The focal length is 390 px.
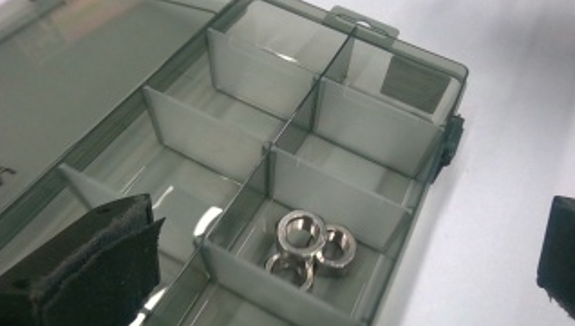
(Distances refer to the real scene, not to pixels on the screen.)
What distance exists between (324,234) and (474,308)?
0.255ft

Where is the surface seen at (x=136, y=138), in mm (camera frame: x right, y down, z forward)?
(-79, -13, 212)

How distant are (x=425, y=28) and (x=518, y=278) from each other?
0.189 metres

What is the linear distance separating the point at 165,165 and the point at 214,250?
8.2cm

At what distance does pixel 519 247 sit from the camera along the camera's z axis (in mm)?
190

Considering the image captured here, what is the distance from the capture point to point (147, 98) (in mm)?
181

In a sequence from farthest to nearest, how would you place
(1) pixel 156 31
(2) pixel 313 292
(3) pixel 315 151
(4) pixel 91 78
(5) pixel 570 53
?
(5) pixel 570 53
(1) pixel 156 31
(4) pixel 91 78
(3) pixel 315 151
(2) pixel 313 292

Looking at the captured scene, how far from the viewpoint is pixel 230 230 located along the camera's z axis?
16.6 centimetres

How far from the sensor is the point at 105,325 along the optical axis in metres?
0.069

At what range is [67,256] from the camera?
2.49 inches

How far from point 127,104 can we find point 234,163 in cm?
5.3

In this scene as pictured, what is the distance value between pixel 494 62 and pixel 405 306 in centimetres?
19.2

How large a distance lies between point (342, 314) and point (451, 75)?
0.141 metres

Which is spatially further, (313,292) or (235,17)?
(235,17)

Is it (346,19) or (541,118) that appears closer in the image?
(346,19)

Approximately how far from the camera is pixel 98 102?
8.90 inches

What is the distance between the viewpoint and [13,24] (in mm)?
255

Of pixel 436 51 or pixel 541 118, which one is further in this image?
pixel 436 51

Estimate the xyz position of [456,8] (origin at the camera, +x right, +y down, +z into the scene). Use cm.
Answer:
(13.2, -12.1, 30.4)

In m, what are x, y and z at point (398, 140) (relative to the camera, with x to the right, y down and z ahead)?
(0.055, -0.011, 0.193)

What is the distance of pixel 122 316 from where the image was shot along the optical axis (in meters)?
0.074

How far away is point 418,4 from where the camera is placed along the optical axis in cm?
30.3

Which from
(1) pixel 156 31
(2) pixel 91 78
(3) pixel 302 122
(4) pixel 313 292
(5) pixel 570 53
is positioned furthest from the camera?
(5) pixel 570 53
